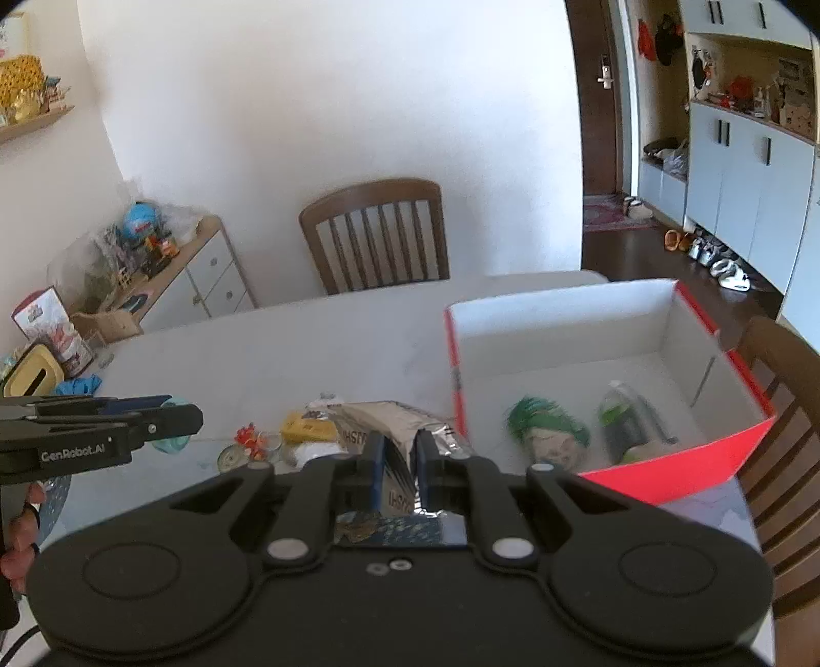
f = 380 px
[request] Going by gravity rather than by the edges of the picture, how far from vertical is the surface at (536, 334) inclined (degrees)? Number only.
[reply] 3
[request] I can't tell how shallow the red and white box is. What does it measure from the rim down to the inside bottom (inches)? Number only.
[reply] 4.1
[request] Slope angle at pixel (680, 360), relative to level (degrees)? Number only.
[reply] 88
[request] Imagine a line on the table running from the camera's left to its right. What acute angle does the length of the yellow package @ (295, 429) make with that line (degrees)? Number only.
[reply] 9
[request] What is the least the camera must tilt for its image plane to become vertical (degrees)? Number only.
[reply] 37
